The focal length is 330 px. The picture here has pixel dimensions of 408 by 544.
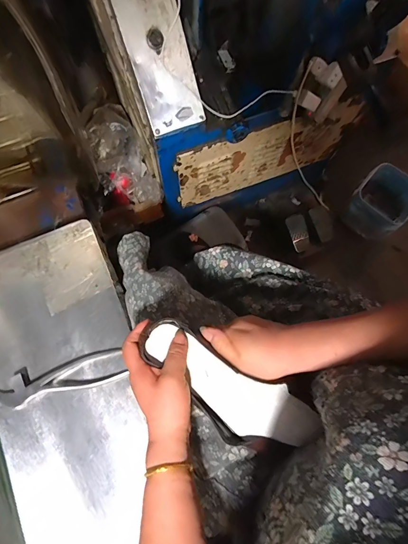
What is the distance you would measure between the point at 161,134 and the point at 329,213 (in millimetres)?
812

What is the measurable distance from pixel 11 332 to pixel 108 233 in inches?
22.61

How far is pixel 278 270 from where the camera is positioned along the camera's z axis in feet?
1.902

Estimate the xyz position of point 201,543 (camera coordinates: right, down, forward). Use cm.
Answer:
(-0.2, 25.8, 31.2)

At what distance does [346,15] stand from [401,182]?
90.5cm

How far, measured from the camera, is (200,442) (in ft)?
1.381

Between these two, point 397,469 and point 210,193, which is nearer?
point 397,469

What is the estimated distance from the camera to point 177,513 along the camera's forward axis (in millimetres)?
314

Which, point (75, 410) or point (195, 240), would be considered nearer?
point (75, 410)

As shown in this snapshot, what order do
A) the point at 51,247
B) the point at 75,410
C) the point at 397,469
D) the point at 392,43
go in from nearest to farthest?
the point at 397,469, the point at 75,410, the point at 51,247, the point at 392,43

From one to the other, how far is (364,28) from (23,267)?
0.649m

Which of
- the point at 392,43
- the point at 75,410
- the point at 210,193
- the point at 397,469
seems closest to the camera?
the point at 397,469

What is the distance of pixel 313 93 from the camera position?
0.807 m

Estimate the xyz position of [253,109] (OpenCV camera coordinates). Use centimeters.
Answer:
(12.3, -40.8, 82.3)

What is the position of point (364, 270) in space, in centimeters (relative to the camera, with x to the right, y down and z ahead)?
(74.7, -0.6, 152.9)

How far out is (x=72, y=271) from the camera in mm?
536

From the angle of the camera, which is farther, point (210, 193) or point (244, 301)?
point (210, 193)

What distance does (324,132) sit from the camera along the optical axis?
1.004 meters

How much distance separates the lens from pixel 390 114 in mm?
1461

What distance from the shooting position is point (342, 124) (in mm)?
987

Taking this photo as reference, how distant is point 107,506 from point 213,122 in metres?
0.788

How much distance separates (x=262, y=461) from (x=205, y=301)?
0.758 feet

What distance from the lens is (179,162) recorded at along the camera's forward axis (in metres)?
0.864
